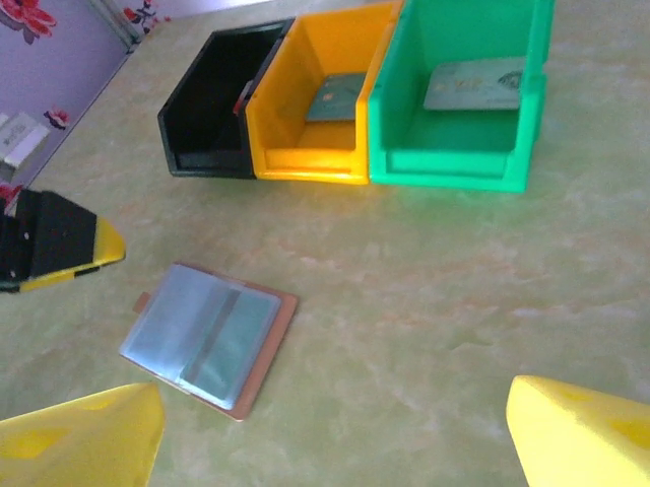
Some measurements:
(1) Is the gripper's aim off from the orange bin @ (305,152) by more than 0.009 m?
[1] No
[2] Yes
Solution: 2
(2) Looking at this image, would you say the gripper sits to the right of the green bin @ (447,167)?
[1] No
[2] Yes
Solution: 1
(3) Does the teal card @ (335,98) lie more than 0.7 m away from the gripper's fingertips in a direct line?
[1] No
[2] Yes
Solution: 1
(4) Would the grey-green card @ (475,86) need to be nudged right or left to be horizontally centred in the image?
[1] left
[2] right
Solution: 1
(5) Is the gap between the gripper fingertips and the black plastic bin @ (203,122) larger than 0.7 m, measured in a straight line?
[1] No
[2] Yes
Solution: 1
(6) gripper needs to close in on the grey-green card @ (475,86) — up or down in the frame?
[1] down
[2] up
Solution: 2
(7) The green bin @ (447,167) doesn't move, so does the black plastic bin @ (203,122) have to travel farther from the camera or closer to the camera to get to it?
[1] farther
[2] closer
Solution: 2
